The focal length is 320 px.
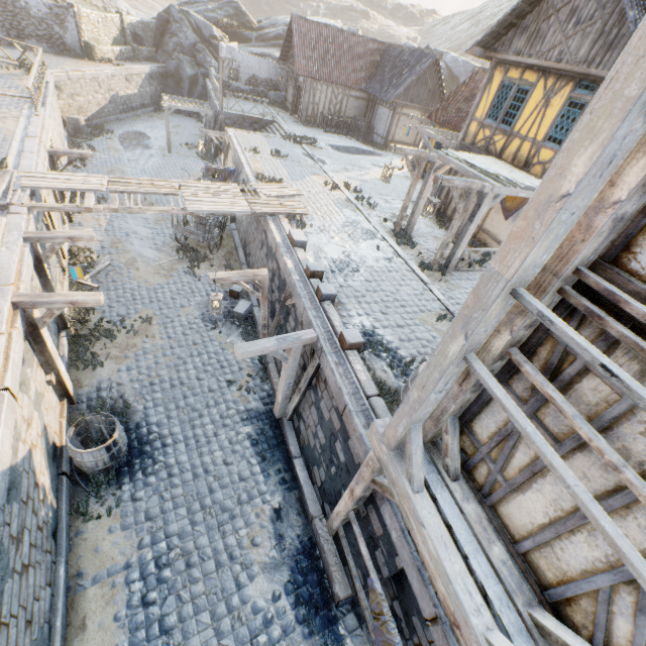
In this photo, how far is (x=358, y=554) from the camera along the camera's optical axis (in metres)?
5.89

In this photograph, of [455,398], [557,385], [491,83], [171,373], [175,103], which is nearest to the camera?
[557,385]

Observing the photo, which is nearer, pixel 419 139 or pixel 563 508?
pixel 563 508

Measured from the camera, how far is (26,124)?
42.9 ft

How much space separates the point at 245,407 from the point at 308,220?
697cm

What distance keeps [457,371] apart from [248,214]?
9644mm

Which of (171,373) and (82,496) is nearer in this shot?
(82,496)

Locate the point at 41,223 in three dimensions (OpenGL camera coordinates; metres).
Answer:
(-8.03, 2.84, -9.23)

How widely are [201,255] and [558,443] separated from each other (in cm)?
1444

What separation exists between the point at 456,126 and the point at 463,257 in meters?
10.3

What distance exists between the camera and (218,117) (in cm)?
2409

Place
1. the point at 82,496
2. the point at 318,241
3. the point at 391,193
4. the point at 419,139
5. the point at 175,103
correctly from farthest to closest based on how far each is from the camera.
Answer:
1. the point at 419,139
2. the point at 175,103
3. the point at 391,193
4. the point at 318,241
5. the point at 82,496

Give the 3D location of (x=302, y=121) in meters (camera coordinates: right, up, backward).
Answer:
(-1.60, 15.57, -24.97)

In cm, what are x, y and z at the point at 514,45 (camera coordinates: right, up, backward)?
(671, 972, -1133)

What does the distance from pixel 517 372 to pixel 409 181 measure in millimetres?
18127

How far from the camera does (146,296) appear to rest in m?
11.9

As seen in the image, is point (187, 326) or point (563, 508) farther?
point (187, 326)

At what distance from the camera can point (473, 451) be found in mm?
4289

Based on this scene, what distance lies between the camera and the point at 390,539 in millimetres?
5215

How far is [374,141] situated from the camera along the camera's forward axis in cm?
2469

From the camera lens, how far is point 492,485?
13.2ft

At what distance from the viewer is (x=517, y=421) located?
2713 millimetres

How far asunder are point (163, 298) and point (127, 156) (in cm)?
1535
